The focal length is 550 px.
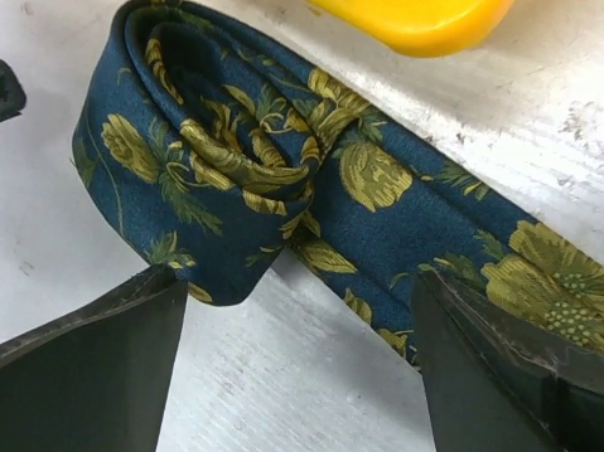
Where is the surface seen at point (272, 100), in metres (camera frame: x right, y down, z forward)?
(-0.009, -0.039, 0.169)

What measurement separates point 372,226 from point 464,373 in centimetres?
7.3

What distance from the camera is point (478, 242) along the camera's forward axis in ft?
0.517

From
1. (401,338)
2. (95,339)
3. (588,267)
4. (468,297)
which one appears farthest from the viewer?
(401,338)

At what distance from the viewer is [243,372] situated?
0.201 meters

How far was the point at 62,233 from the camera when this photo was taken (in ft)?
0.792

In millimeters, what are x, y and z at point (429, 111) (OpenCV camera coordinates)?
(40, -36, 171)

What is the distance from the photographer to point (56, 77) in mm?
243

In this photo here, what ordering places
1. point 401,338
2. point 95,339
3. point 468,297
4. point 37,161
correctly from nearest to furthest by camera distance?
point 95,339
point 468,297
point 401,338
point 37,161

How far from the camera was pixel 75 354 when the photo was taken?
85 millimetres

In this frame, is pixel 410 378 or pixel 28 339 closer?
pixel 28 339

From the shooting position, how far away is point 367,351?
0.181 meters

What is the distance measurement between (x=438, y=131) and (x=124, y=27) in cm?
9.9

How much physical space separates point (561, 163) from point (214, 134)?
100 mm

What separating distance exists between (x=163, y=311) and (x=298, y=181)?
0.169 feet

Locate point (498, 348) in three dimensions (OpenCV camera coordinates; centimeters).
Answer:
(3.2, 2.0, 8.9)

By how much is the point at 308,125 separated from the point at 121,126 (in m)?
0.055

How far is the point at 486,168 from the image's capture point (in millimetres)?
164

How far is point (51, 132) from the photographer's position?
24.4 cm

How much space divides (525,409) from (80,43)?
231 mm

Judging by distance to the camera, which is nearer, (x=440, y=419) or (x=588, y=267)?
(x=440, y=419)

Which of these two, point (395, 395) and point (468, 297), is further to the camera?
point (395, 395)

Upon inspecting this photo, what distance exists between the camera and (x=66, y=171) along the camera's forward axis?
24.0cm
